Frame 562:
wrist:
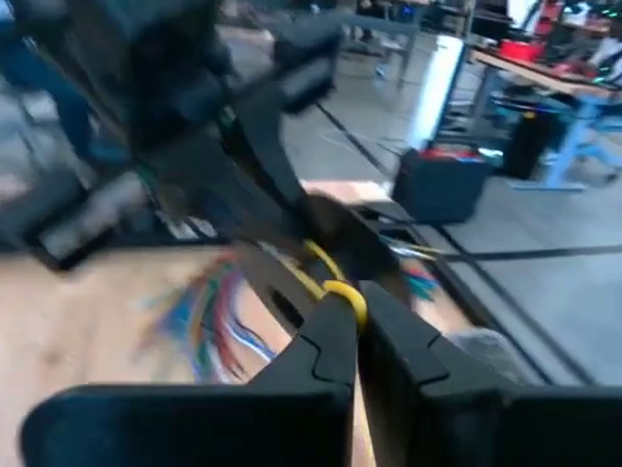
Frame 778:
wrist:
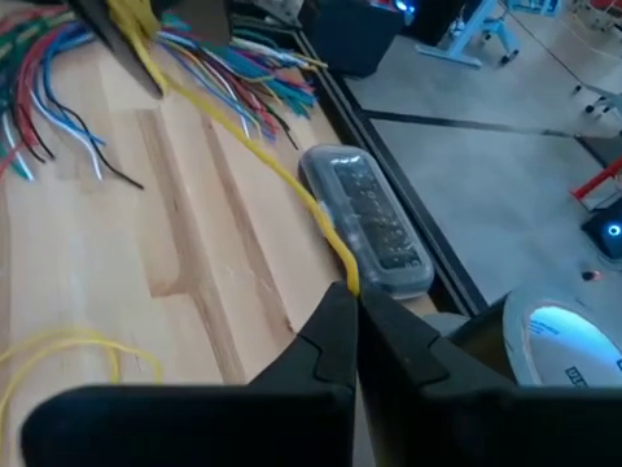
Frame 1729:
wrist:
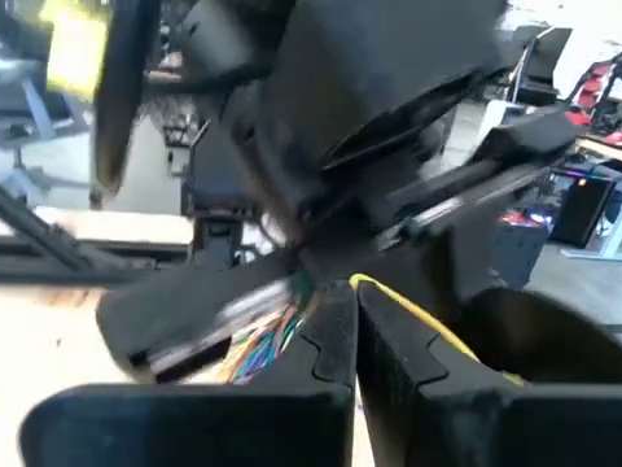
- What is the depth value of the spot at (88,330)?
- It's roughly 38 centimeters from the lens.
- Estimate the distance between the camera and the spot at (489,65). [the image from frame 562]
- About 312 centimeters from the camera.
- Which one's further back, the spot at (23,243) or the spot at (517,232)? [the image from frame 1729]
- The spot at (517,232).
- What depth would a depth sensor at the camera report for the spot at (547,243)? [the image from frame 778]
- Roughly 212 centimeters.
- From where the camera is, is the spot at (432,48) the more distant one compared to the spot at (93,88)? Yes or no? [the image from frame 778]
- yes
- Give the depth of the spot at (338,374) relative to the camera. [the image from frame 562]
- Roughly 6 centimeters from the viewpoint.
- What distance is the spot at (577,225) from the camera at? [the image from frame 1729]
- About 291 centimeters from the camera.
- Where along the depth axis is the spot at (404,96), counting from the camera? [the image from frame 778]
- Looks like 242 centimeters.
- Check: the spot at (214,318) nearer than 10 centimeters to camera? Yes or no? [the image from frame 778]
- no
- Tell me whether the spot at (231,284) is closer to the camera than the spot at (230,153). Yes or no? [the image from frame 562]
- no
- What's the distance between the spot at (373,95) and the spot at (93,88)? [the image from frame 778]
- ~209 centimeters
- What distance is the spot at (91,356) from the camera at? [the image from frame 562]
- It's 37 centimeters away.
